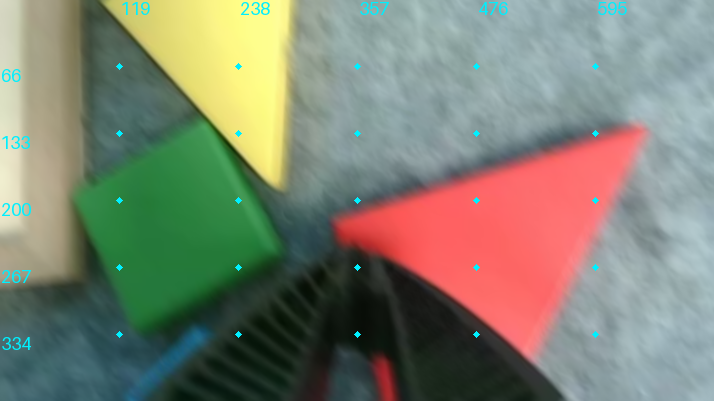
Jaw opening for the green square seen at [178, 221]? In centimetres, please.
Something like 3.5 centimetres.
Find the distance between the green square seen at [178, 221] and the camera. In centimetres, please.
I'd estimate 13.5 centimetres.
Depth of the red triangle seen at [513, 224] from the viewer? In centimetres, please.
Maybe 12.7 centimetres.
